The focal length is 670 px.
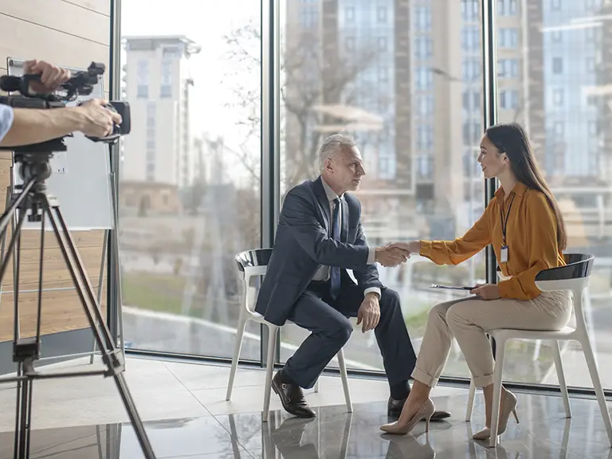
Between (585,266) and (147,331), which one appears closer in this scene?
(585,266)

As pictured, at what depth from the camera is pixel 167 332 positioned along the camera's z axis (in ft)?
15.1

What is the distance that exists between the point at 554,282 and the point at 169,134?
113 inches

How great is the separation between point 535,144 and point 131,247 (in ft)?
8.92

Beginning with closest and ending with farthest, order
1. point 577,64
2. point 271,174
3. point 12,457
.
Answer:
point 12,457, point 577,64, point 271,174

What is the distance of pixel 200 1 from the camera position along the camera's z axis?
4.47 m

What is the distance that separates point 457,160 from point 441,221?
36cm

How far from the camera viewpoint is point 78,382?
3793mm

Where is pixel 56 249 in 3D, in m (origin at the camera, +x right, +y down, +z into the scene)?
(-1.58, 0.13, 4.25)

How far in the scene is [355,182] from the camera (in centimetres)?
315

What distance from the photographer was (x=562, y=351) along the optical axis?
364 centimetres

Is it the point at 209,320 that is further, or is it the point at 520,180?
the point at 209,320

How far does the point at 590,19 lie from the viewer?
11.7ft

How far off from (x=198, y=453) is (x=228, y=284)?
199 cm

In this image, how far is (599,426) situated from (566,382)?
73cm

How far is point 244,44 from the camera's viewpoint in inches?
171

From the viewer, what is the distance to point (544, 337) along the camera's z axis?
2596mm

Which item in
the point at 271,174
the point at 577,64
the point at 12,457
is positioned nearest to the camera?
the point at 12,457

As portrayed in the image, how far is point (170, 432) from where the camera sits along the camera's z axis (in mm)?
2789

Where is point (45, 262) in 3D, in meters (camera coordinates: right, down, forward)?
(-1.61, 0.20, 4.15)

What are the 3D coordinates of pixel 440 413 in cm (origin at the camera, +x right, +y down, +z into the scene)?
(59, 82, 299)

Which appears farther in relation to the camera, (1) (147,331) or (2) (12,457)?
(1) (147,331)

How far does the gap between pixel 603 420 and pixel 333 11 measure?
2703 millimetres
